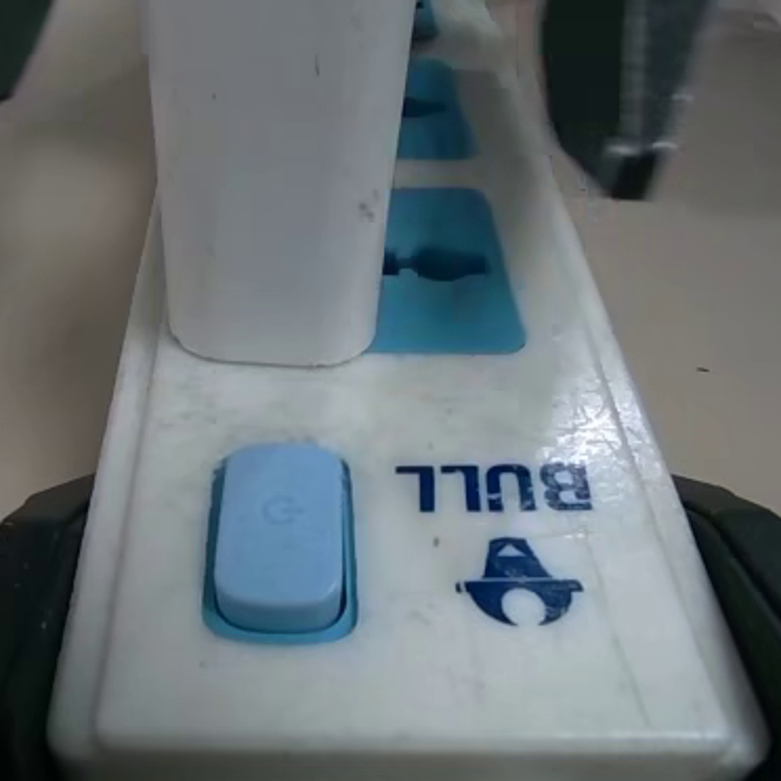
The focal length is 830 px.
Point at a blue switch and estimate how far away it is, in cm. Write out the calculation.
Position in the image: (280, 555)
Edges: (210, 542), (349, 542)
Apparent span = 349 - 210 = 139 px
True span ≈ 1.2 cm
Distance from the camera = focal length · true span / apparent span = 830 · 1.2 / 139 = 7.2 cm
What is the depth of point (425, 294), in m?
0.095
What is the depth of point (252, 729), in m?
0.063
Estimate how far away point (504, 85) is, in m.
0.128
